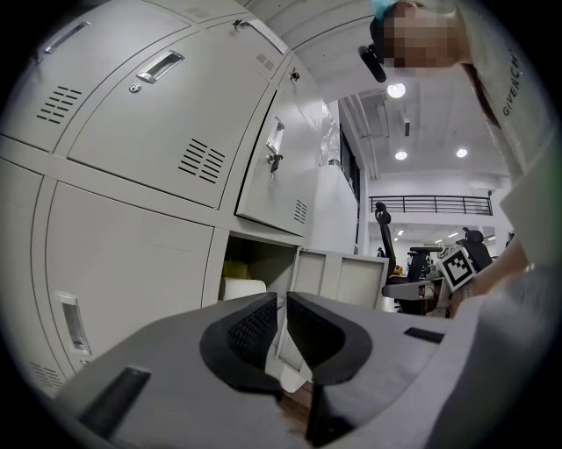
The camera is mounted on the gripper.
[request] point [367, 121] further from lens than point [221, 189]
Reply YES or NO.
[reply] YES
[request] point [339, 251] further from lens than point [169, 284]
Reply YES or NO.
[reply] YES
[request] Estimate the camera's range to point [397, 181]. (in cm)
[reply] 464 centimeters
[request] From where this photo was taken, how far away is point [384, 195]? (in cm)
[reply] 498 centimeters
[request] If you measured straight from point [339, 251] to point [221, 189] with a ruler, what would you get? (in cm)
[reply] 52 centimeters
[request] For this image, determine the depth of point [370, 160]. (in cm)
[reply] 462 centimeters
